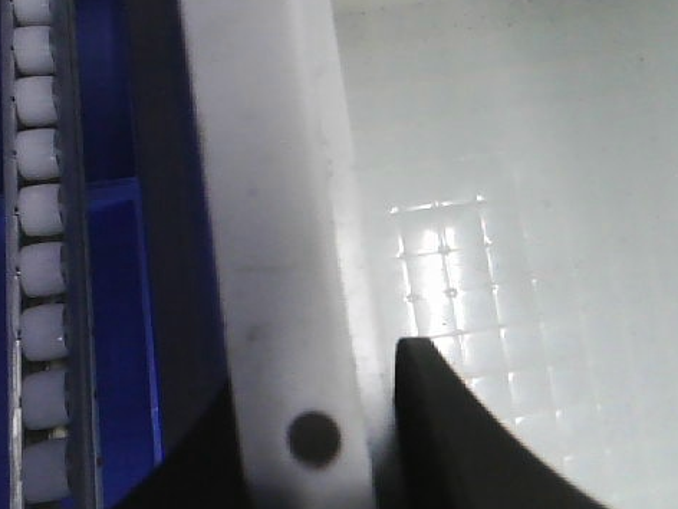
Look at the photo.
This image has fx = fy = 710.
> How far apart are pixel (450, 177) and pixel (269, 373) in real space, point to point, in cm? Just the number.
23.2
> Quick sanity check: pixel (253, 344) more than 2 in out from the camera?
yes
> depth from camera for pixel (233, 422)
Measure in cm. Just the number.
9.3
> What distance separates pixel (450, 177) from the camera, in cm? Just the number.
30.9
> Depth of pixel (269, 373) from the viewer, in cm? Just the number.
8.9
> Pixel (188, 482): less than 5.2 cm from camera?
no
